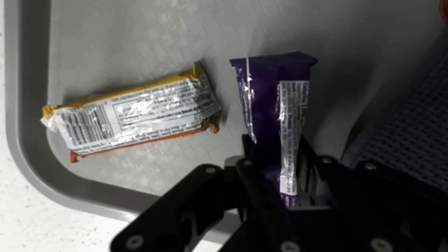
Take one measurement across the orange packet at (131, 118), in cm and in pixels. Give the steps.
Real size: about 11.1 cm
Endpoints: (62, 139), (215, 94)
Size in pixels = sqrt((215 - 62)^2 + (139 - 94)^2) = 159 px
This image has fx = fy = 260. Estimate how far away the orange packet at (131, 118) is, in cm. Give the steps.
Depth = focal length * real size / size in pixels = 260 * 11.1 / 159 = 18.2 cm
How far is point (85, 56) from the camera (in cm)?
18.7
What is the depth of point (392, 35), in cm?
17.1
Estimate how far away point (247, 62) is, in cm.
13.8
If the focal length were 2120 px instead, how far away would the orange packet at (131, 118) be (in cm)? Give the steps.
Depth = focal length * real size / size in pixels = 2120 * 11.1 / 159 = 148.0 cm
